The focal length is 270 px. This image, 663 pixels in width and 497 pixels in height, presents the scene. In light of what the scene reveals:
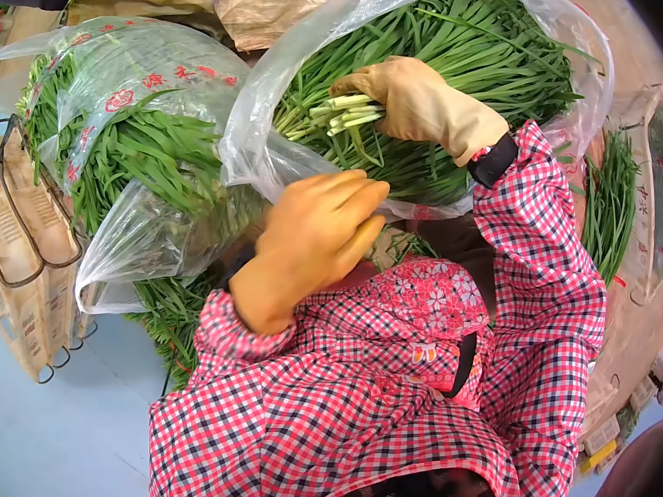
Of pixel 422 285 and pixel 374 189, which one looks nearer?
pixel 374 189

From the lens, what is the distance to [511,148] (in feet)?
0.636

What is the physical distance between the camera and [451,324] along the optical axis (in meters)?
0.323

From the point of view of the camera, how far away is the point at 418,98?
0.201 meters

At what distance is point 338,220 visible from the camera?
0.208 meters

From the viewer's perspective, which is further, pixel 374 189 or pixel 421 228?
pixel 421 228

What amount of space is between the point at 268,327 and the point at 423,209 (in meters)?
0.270

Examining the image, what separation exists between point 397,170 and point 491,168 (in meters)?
0.223

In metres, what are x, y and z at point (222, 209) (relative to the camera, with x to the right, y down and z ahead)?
(-0.159, -0.058, 0.366)

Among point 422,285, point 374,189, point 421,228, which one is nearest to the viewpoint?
point 374,189

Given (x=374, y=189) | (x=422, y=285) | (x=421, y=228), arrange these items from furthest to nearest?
1. (x=421, y=228)
2. (x=422, y=285)
3. (x=374, y=189)

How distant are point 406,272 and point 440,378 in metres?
0.174

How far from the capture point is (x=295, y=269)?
219mm

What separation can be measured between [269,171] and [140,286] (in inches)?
9.81

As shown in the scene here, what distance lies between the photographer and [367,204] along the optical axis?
22.3cm

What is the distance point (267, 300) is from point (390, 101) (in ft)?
0.700

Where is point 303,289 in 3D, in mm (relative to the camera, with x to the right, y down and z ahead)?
(-24, 36, 229)

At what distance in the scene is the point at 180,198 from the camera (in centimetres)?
24.7

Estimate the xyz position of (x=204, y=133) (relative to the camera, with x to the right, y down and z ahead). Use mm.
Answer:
(-160, -150, 291)

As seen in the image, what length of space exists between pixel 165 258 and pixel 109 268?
71 mm

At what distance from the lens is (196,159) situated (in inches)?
10.31

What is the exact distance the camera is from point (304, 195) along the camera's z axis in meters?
0.220
